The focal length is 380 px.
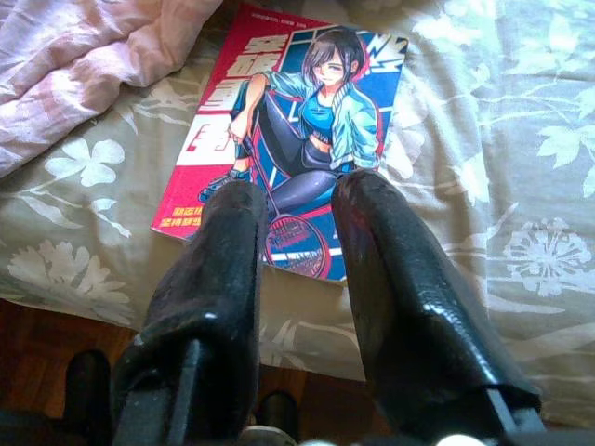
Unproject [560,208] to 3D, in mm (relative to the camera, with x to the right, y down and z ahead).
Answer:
(204, -7, 281)

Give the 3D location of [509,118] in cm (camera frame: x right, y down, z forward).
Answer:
(17.7, -8.1, 30.1)

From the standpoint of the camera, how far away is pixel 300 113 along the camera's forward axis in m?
0.288

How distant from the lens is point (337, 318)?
0.899 ft

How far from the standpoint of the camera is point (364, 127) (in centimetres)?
28.6

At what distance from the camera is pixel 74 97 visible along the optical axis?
28.4 cm

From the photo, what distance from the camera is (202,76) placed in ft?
0.990

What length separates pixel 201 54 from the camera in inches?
12.02

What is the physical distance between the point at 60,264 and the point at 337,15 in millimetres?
305

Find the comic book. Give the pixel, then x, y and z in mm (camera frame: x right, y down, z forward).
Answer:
(289,130), at (-3, -67, 284)

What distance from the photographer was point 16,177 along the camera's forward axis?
0.282 metres

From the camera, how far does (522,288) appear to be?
0.877 feet

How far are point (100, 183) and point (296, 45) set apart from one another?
0.620ft

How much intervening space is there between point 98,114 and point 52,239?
0.339 feet

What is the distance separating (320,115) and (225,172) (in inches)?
3.36

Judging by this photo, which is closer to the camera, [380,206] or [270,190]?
[380,206]
